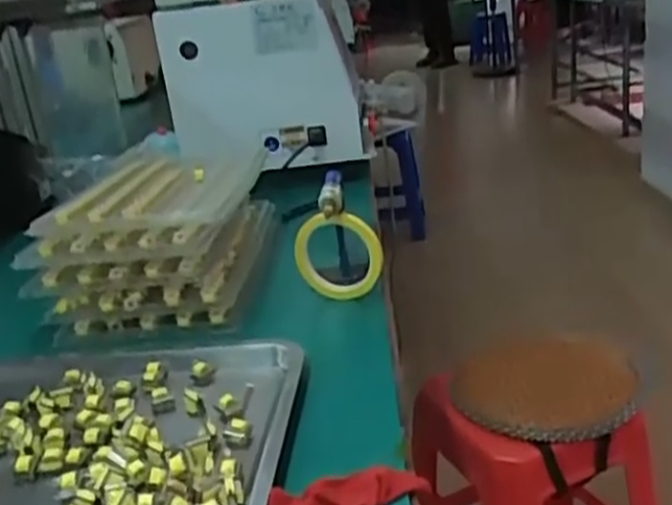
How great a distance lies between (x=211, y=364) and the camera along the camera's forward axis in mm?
705

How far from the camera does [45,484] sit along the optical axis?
0.583 metres

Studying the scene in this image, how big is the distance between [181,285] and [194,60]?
0.494 metres

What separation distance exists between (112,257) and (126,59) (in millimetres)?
1677

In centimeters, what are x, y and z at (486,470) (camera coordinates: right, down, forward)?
(20.7, 30.1, 102.6)

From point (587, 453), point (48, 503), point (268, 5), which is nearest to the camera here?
point (48, 503)

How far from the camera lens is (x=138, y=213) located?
0.772 m

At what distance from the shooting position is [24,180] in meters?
1.188

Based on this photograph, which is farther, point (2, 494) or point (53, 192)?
point (53, 192)

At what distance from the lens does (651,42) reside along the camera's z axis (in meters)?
2.251

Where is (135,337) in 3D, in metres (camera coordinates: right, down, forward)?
(-0.216, 0.092, 0.805)

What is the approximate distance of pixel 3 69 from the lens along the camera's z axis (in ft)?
4.226

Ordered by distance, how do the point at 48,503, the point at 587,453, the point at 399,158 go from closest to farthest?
the point at 48,503 < the point at 587,453 < the point at 399,158

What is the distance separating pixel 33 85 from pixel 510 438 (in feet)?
3.315

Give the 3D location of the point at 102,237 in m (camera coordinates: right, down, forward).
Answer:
(-0.244, -0.016, 0.779)

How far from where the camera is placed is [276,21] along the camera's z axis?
109.8 cm

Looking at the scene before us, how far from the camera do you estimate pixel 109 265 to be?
78.2 centimetres

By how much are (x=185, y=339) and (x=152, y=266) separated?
85 millimetres

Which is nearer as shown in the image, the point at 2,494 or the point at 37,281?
the point at 2,494

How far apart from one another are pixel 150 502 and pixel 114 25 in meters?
2.062

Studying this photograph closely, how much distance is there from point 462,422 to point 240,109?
0.617 metres

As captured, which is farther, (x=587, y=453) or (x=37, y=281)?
(x=587, y=453)

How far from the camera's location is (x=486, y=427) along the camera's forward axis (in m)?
1.059
